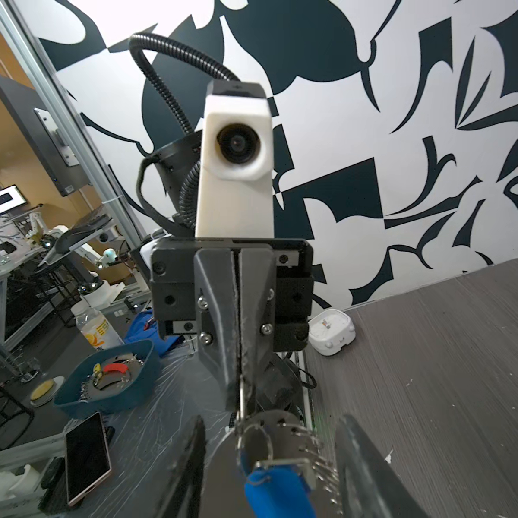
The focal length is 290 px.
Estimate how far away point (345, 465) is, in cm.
7.0
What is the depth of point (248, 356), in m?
0.116
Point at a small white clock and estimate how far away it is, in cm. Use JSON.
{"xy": [332, 333], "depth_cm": 58.7}
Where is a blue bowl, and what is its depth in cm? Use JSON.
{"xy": [79, 409], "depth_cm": 65.6}
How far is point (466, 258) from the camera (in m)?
0.716
